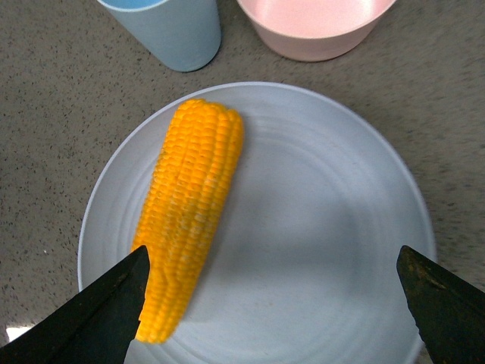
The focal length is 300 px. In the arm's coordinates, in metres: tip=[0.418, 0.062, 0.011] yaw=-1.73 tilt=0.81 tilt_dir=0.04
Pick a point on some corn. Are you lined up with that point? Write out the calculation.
Corn: at (190, 213)
Spot straight below the gripper: (285, 261)
Offset right in the image ≈ -0.051 m
Offset up in the image ≈ 0.025 m
Image right, in the arm's axes = (cos(yaw), sin(yaw)) = (cos(-1.73), sin(-1.73)) = (-0.159, -0.987)
Image up, in the arm's axes = (-sin(yaw), cos(yaw)) = (0.987, -0.159)
Move = offset right × image right + offset up × image up = -0.051 × (-0.159, -0.987) + 0.025 × (0.987, -0.159) = (0.033, 0.046) m
Goal = tip + move = (0.418, 0.062) + (0.033, 0.046) = (0.451, 0.108) m
Length of the move = √(0.033² + 0.046²) = 0.057 m
Lined up (within 0.02 m)? 0.057 ≥ 0.02, so no
